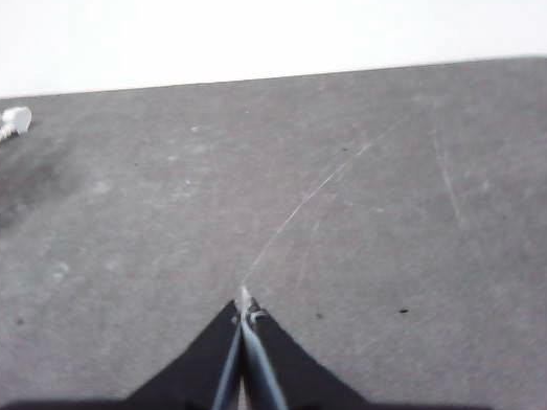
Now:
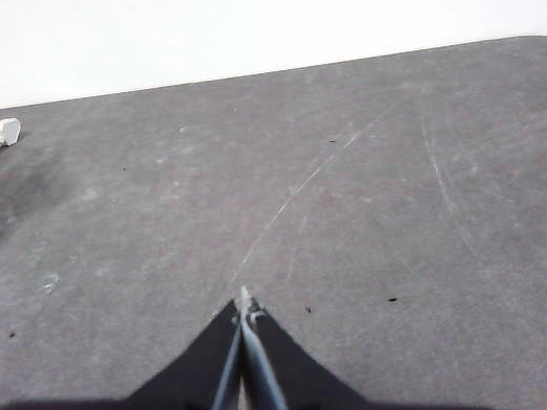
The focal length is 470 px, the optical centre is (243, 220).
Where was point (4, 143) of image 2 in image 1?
[15, 131]
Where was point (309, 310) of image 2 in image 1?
[319, 316]
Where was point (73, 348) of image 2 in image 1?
[82, 340]
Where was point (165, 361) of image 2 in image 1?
[174, 358]
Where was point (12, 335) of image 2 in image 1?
[20, 322]
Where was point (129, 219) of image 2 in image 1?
[139, 214]
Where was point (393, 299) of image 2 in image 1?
[404, 311]
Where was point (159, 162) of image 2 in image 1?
[171, 160]
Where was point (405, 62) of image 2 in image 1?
[418, 75]
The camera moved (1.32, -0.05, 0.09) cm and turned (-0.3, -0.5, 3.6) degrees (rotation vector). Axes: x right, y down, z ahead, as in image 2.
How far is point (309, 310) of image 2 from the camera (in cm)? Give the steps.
Match in image 1: (319, 316)
Lens distortion: small
Corrected for the turn = (319, 316) rotated by (0.3, 0.5, -3.6) degrees = (329, 308)
Disparity in x = 329 - 309 = 20 px
Pixels from centre = 329 - 243 = 86 px
Depth = (focal length * move right - pixels from centre * move ahead) / disparity = (470 * 1.32 - 86 * 0.09) / 20 = (620.4 - 7.74) / 20 = 612.66 / 20 = 30.6 cm
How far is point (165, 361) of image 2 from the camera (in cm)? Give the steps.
Match in image 1: (174, 358)
Lens distortion: small
Corrected for the turn = (174, 358) rotated by (0.3, 0.5, -3.6) degrees = (187, 359)
Disparity in x = 187 - 165 = 22 px
Pixels from centre = 187 - 243 = -56 px
Depth = (focal length * move right - pixels from centre * move ahead) / disparity = (470 * 1.32 - (-56) * 0.09) / 22 = (620.4 - (-5.04)) / 22 = 625.44 / 22 = 28.4 cm
